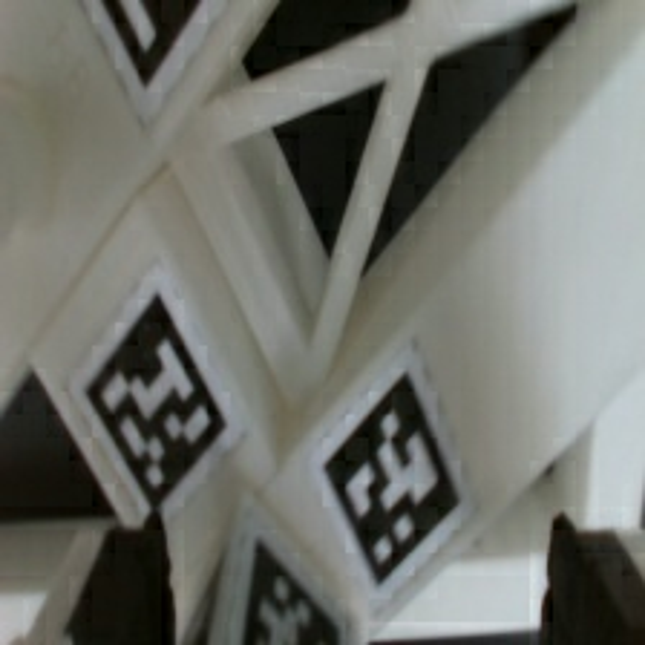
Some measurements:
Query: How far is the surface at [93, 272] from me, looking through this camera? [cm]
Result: In camera coordinates, the surface at [93, 272] has a depth of 8.5 centimeters.
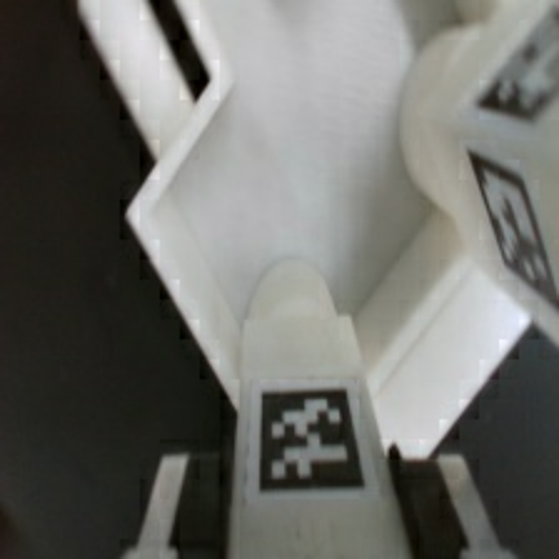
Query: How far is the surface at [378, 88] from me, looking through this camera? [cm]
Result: In camera coordinates, the surface at [378, 88] has a depth of 13.4 centimeters.
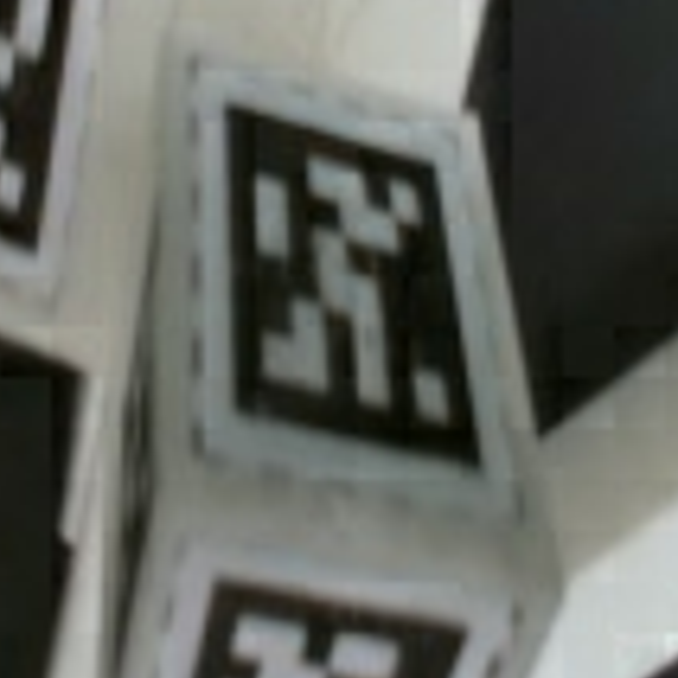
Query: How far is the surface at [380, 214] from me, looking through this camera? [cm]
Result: In camera coordinates, the surface at [380, 214] has a depth of 8.4 centimeters.
